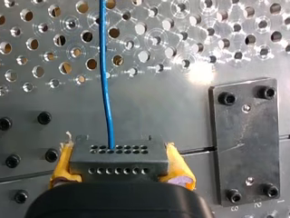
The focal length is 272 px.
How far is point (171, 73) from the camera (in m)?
0.208
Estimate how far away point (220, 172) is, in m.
0.222
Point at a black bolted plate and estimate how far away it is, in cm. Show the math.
Pixel: (245, 140)
Endpoints: (242, 81), (248, 202)
Size in pixels = sqrt((248 - 242)^2 + (202 - 81)^2) = 121 px
True size: about 10.1 cm
Depth = focal length * true size / size in pixels = 272 * 10.1 / 121 = 22.7 cm
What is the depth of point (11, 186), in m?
0.220
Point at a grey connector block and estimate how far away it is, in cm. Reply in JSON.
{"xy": [118, 159], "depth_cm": 11.0}
